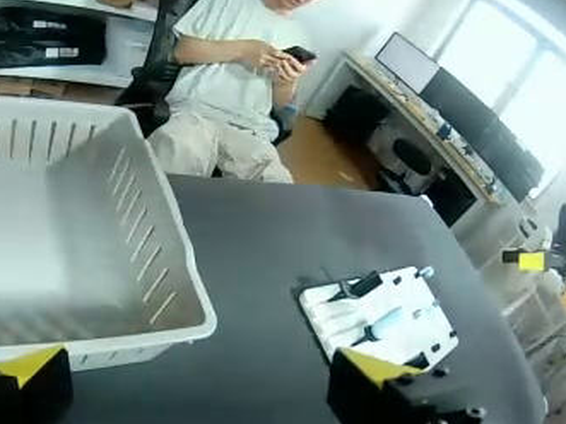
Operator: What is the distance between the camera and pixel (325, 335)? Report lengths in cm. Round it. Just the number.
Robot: 37
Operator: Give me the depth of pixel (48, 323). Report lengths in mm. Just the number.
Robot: 217
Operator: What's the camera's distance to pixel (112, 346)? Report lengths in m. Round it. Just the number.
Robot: 0.17
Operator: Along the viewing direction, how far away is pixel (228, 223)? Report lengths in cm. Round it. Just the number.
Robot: 41
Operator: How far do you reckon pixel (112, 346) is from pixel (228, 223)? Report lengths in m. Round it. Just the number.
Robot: 0.25
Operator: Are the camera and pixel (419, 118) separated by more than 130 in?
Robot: no
